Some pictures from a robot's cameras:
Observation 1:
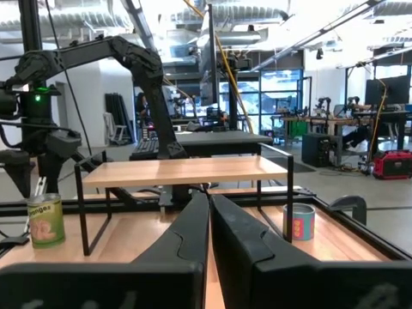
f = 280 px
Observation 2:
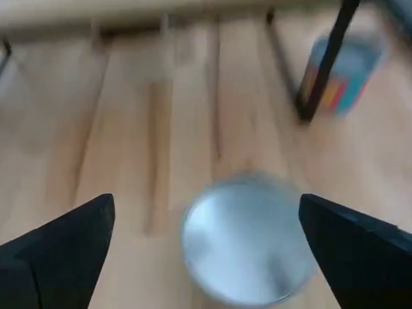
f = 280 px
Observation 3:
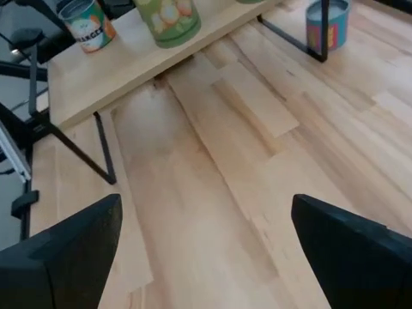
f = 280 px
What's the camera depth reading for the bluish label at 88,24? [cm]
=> 39.9
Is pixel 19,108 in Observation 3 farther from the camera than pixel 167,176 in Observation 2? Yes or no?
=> yes
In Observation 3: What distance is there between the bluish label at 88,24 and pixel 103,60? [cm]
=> 5.6
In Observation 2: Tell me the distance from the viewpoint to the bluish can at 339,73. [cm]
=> 26.8
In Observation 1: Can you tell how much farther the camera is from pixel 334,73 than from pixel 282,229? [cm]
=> 497.0
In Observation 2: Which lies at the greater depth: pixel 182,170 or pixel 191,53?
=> pixel 191,53
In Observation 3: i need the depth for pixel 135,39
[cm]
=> 41.0
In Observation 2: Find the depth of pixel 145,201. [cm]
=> 26.1
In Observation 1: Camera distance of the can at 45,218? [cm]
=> 54.7
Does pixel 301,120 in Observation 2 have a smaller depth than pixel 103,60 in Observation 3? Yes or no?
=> yes
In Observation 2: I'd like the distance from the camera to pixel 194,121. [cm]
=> 31.5
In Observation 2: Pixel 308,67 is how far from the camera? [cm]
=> 29.5
